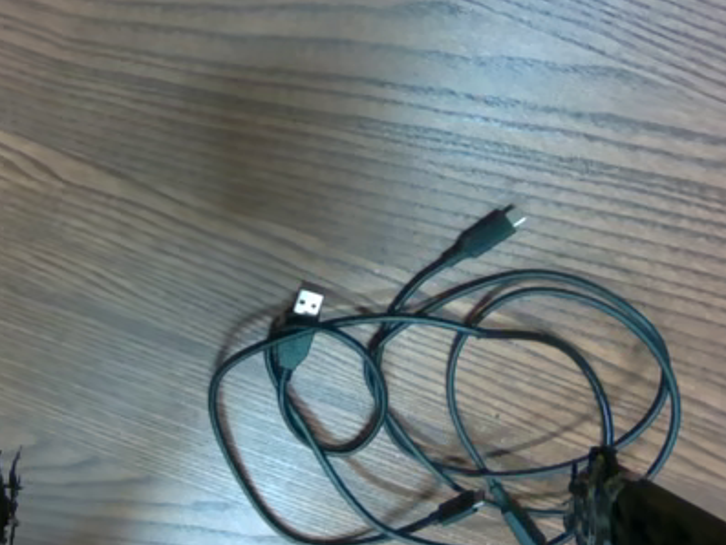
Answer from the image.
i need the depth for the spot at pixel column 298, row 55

It's 261 millimetres away.

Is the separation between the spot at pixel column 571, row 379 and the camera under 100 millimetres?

no

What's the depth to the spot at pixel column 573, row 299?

That's 298 millimetres.

